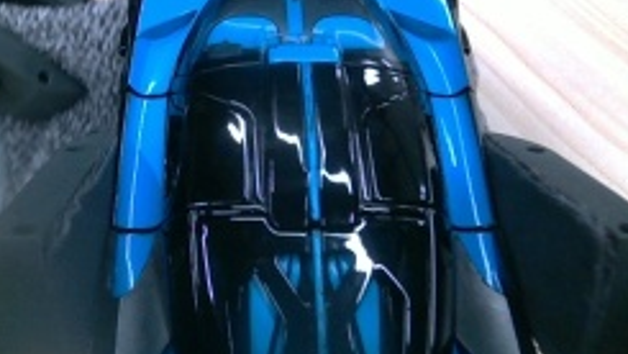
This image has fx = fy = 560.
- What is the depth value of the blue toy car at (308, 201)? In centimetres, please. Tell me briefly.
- About 7.2 centimetres from the camera.
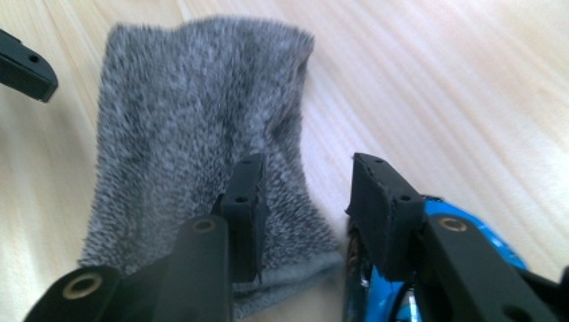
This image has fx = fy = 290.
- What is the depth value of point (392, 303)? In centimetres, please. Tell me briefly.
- About 9.2 centimetres from the camera.
